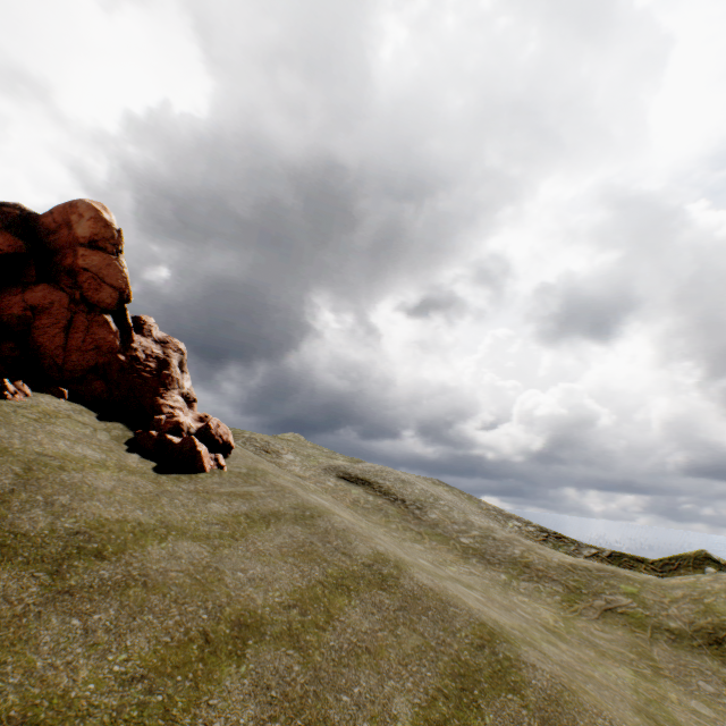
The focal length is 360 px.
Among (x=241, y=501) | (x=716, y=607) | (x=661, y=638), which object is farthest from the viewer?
(x=716, y=607)

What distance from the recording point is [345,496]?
100.0 ft

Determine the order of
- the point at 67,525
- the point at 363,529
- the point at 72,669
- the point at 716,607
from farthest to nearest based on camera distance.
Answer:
the point at 716,607
the point at 363,529
the point at 67,525
the point at 72,669

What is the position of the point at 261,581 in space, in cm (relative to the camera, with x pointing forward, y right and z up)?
(789, -221, -475)

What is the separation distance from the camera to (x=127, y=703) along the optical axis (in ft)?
15.4

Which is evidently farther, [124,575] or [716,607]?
[716,607]

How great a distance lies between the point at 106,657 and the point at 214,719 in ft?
5.88

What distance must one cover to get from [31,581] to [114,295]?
1196cm

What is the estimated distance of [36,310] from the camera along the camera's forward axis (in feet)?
42.3

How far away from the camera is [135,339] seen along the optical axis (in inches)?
631

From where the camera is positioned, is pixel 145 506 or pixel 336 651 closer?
pixel 336 651

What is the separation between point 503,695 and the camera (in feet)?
22.6

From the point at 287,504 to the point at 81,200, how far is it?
1470cm

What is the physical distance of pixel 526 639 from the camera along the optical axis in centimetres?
995

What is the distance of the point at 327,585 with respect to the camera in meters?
8.51

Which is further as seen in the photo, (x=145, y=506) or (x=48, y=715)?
(x=145, y=506)

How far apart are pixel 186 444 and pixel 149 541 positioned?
16.6 feet

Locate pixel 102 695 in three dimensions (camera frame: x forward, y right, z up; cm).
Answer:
(471, -338, -432)

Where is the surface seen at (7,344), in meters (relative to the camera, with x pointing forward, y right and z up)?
(12.37, -12.12, 0.64)

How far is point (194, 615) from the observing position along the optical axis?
20.9ft

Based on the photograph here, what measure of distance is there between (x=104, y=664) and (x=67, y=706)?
0.62 m

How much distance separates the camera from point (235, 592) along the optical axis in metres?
7.26

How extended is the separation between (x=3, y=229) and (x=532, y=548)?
34.3 metres
